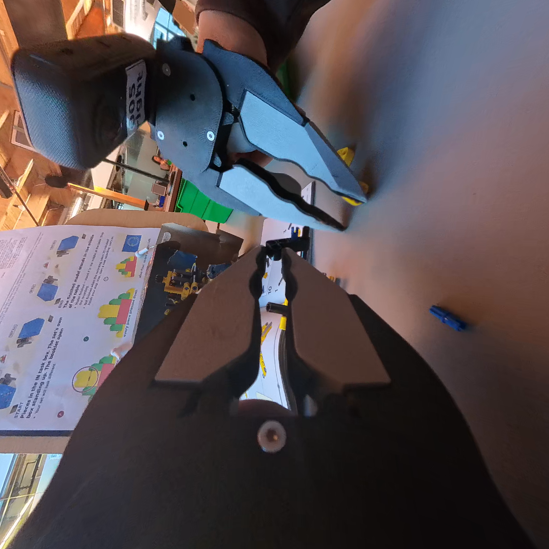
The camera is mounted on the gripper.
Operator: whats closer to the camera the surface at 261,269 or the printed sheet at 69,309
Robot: Of the surface at 261,269 and the printed sheet at 69,309, the camera is closer to the surface at 261,269.
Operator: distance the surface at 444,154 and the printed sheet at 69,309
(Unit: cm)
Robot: Straight-line distance, the surface at 444,154 to the printed sheet at 69,309: 44.7cm.
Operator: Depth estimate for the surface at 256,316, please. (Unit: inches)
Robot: The surface at 256,316 sits 3.4in from the camera.
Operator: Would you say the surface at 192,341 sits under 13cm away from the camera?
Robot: Yes
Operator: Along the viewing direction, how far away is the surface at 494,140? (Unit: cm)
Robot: In this image, the depth of the surface at 494,140 is roughly 11.0cm.
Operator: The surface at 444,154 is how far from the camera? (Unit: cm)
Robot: From the lens, the surface at 444,154 is about 12.9cm away.
